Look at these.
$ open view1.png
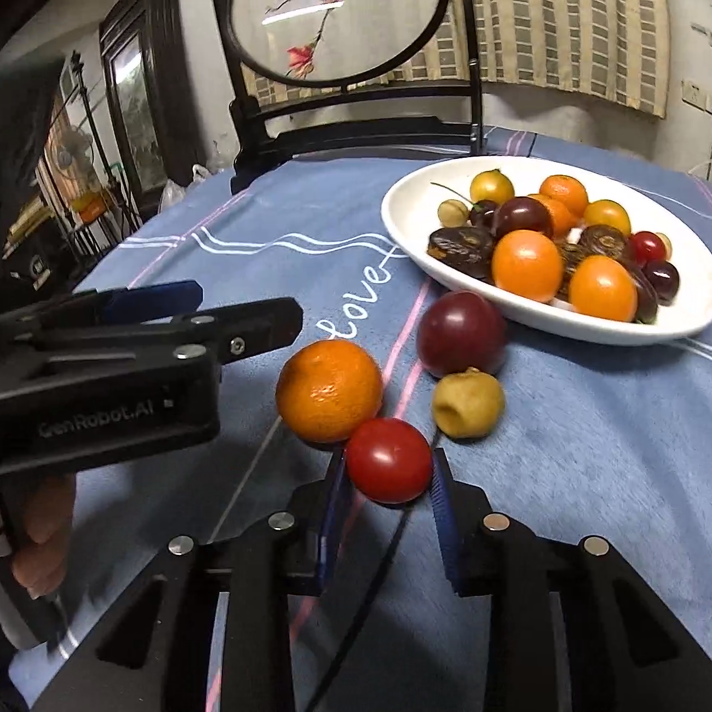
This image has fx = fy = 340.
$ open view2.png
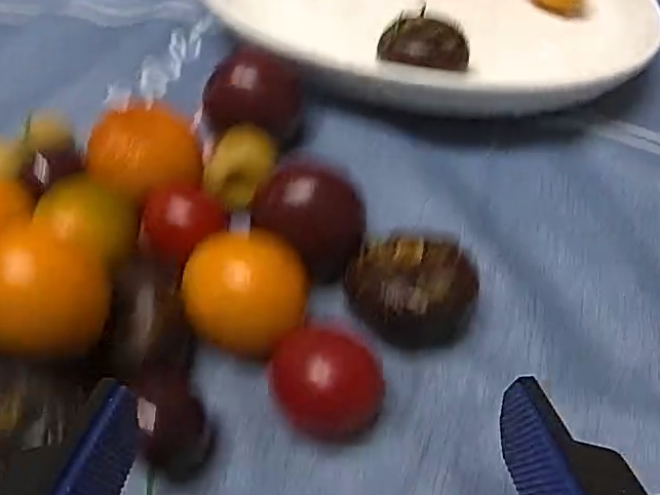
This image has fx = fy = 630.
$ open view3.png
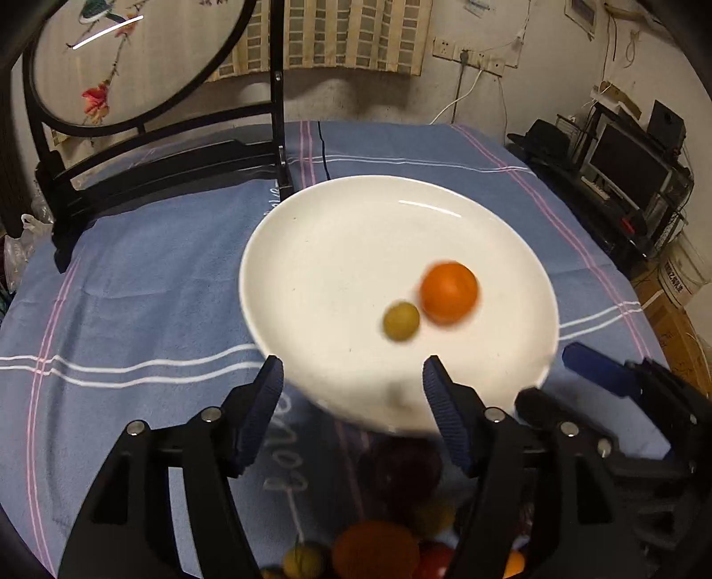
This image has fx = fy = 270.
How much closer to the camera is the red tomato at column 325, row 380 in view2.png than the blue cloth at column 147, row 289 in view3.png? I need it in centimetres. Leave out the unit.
4.4
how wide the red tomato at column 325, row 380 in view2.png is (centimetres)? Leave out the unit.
3.3
